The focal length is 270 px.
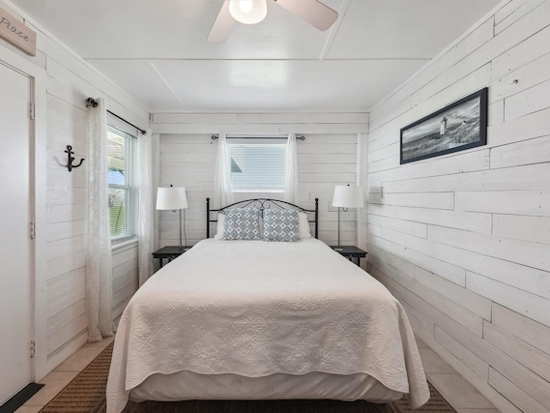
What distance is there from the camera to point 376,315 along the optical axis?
152 centimetres

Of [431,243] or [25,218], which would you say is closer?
[25,218]

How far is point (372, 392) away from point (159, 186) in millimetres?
3286

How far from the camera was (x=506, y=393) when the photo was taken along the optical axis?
1.65 metres

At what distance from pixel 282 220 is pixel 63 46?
2.55 meters

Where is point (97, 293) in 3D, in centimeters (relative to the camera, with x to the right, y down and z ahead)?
(-153, 75, 228)

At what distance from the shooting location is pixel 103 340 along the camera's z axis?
2.35m

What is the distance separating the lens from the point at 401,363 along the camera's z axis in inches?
58.1

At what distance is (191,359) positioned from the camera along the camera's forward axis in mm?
1467

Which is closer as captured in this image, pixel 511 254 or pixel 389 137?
pixel 511 254

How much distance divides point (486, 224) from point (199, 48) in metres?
2.35

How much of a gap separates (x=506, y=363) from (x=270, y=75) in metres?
2.71

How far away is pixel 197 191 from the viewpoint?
3728 millimetres

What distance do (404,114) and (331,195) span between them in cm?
134

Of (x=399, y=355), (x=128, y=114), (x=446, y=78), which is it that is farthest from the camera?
(x=128, y=114)

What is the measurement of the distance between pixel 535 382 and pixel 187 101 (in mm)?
3682

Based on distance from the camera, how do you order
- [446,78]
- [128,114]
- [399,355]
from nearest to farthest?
[399,355] → [446,78] → [128,114]

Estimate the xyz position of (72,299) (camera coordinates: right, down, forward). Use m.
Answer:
(-1.63, 0.74, 2.12)

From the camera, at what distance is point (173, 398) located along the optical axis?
1502mm

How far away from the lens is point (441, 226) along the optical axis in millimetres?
2226

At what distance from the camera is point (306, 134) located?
3.77m

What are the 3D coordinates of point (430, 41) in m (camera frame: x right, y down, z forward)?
(1.14, -1.22, 2.09)

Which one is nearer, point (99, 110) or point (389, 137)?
point (99, 110)
